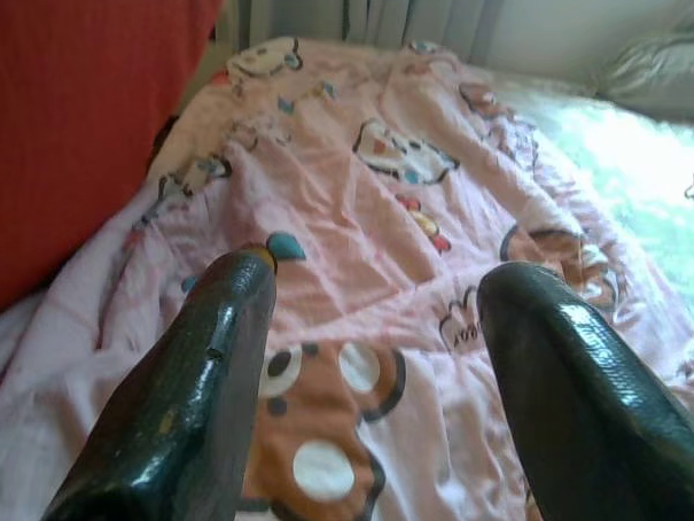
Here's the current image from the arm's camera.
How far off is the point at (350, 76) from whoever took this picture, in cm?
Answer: 98.5
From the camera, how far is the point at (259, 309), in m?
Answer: 0.090
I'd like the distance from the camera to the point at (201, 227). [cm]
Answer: 56.3
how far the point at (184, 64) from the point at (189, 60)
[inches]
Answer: 0.6
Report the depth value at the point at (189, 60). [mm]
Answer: 489
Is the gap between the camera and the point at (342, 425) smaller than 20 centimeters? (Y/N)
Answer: N.
